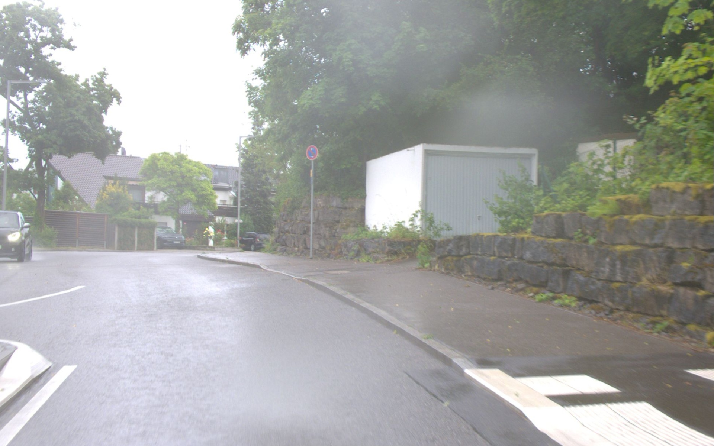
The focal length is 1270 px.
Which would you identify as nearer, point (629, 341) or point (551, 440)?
point (551, 440)

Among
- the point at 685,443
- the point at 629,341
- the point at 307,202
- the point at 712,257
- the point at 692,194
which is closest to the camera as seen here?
the point at 685,443

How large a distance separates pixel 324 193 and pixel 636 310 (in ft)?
83.3

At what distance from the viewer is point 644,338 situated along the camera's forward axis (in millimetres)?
12352

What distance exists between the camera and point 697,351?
11.1m

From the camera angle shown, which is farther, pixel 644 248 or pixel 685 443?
pixel 644 248

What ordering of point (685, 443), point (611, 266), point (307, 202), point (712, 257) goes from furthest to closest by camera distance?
point (307, 202)
point (611, 266)
point (712, 257)
point (685, 443)

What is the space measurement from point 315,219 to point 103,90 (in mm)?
30387

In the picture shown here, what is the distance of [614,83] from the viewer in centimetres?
3839

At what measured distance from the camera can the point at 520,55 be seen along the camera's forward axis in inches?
1544

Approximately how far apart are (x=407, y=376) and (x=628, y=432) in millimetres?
2895

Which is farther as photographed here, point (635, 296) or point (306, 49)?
point (306, 49)

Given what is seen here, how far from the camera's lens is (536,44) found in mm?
39967

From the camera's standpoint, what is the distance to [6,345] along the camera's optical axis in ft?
37.9

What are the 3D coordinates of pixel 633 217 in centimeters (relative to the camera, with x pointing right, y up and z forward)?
(334, 1, 1528)

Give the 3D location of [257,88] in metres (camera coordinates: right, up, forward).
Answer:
(-3.62, 4.82, 47.46)

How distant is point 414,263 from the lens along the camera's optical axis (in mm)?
24591

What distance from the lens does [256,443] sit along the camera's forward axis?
7.75 meters

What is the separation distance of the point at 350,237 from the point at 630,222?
1982 cm

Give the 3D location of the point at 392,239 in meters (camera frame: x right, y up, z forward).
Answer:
(0.89, -0.48, 29.98)

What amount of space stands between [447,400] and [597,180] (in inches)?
397

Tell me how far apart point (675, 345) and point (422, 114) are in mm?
26662

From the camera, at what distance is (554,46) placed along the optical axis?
36490 mm
